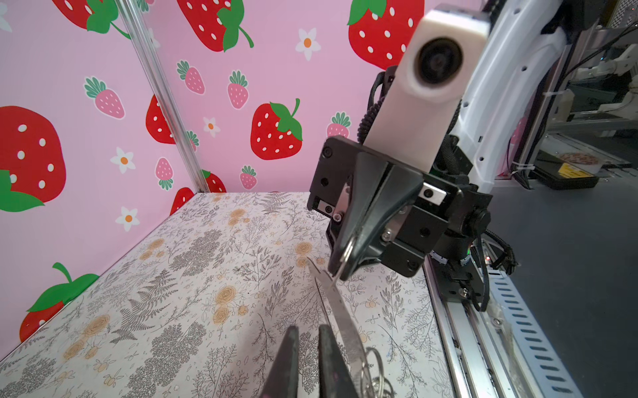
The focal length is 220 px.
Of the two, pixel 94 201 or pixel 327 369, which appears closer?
pixel 327 369

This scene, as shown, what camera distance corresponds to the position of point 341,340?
33.8cm

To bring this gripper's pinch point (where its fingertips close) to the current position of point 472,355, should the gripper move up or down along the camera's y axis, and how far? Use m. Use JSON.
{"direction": "down", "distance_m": 0.135}

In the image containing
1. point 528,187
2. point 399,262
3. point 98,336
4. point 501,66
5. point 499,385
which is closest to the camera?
point 399,262

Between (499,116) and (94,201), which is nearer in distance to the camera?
(499,116)

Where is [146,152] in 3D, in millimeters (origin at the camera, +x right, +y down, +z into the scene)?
(-490, -162, 672)

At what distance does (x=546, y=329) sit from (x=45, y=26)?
1033mm

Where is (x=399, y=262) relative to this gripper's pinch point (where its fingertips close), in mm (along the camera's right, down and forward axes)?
(68, -14, 71)

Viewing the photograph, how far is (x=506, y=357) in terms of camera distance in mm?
293

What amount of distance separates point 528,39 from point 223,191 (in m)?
0.864

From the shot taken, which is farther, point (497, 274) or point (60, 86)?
point (60, 86)

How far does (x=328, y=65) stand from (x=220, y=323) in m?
0.605

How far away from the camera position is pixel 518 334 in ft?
1.024

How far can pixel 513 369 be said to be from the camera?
0.281 m

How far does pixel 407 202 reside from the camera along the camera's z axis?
0.132 metres

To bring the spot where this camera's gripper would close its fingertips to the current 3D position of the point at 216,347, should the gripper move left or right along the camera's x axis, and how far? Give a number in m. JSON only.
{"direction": "left", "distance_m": 0.148}

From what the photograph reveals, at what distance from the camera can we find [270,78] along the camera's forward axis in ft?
2.062

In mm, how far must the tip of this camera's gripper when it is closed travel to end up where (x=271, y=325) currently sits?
313

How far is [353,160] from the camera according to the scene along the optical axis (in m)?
0.160

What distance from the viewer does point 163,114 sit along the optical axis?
728 millimetres

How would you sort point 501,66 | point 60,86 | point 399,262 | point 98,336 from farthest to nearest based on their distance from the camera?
point 60,86 > point 98,336 > point 501,66 > point 399,262

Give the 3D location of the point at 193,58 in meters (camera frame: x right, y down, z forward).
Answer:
(-0.335, -0.410, 0.646)

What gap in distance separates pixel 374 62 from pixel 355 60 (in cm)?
4.8

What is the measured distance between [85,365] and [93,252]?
28.1cm

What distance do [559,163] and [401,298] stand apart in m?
0.627

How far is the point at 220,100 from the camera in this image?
2.271ft

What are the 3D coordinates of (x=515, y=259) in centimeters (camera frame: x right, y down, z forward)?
(38.1, 8.7, 41.0)
